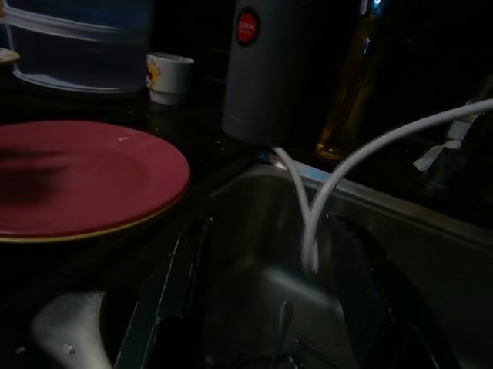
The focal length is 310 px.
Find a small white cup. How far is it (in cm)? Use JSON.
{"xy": [168, 77], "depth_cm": 55.7}
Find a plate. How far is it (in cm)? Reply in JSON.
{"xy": [79, 180], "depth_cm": 29.9}
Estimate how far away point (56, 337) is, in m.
0.190
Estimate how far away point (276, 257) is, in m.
0.513
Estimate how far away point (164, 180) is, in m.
0.304
